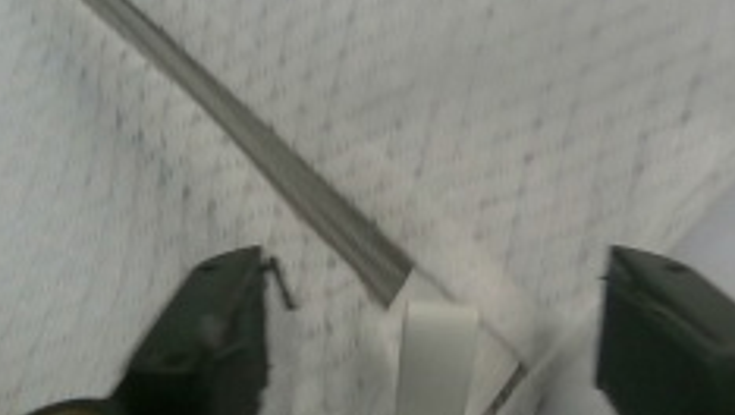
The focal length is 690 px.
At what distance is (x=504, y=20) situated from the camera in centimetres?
15.6

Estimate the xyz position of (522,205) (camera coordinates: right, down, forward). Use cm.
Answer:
(3.0, 0.0, 13.3)

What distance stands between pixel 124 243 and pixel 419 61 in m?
0.073

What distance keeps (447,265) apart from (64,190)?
0.085 meters

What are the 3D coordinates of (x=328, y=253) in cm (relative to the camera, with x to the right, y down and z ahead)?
(-0.7, 0.9, 12.8)

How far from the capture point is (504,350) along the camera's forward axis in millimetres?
117

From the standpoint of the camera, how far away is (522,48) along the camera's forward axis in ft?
0.498

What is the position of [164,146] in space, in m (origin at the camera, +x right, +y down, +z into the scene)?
(-0.043, -0.013, 0.148)

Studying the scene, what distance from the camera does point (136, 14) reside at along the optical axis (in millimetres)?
163

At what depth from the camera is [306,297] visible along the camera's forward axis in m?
0.124

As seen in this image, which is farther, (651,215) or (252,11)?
(252,11)

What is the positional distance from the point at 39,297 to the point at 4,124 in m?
0.047

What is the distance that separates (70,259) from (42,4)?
0.067 meters

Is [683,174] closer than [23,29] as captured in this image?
Yes

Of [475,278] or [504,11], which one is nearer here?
[475,278]

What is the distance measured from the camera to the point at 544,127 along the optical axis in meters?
0.142

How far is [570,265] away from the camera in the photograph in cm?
12.7

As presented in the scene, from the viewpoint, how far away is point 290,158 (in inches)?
5.62

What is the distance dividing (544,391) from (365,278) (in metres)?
0.038

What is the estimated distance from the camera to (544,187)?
13.5 centimetres

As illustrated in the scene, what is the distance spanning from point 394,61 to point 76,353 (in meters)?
0.088
